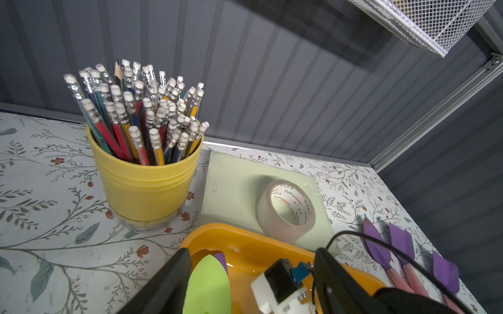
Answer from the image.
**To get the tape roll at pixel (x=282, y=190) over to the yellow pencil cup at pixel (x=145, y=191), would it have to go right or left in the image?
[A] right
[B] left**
B

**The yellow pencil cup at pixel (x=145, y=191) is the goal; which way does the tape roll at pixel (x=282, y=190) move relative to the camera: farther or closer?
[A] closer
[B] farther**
A

